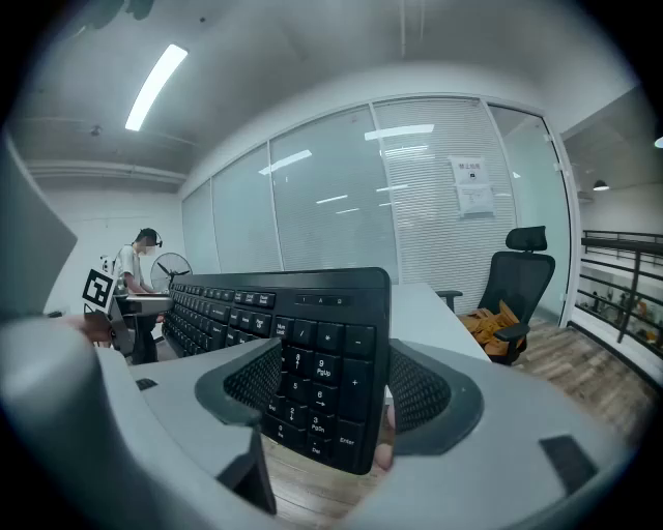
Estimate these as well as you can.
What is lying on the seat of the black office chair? A yellowish-brown cloth-like item.
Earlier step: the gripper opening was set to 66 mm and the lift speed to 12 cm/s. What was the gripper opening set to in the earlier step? The gripper opening was set to 66 mm.
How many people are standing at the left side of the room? There is one person standing there.
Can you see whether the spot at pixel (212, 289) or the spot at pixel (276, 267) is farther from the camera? The spot at pixel (276, 267).
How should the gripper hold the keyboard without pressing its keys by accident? Grip it gently by the edges.
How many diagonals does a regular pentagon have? A regular pentagon has five diagonals.
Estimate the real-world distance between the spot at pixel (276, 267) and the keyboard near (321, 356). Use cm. About 149.9 cm.
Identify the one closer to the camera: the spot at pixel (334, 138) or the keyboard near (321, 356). The keyboard near (321, 356).
